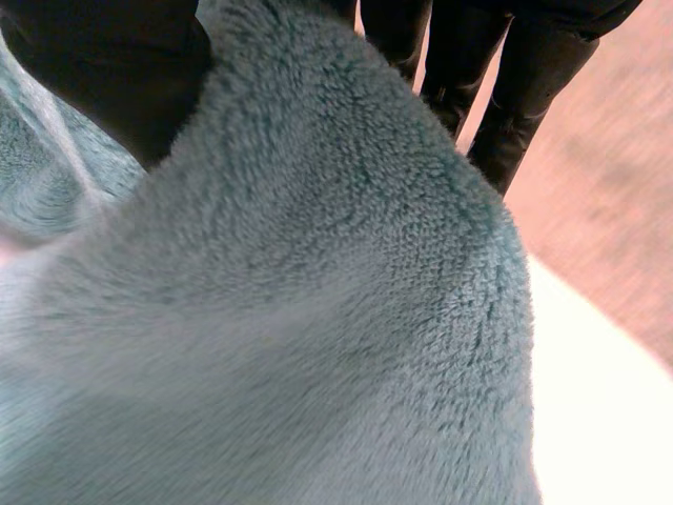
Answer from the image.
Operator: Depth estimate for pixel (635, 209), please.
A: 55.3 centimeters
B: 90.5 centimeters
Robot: A
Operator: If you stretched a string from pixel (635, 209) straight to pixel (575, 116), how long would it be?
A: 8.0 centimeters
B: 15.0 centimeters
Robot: B
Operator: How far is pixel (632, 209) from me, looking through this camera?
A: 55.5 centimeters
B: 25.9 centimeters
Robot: A
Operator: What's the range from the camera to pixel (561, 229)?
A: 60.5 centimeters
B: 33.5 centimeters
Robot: A
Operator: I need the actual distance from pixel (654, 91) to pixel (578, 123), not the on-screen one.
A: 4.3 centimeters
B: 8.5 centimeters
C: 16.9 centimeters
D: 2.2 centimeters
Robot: B
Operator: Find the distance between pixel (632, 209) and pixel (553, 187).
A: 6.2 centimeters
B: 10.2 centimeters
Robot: B
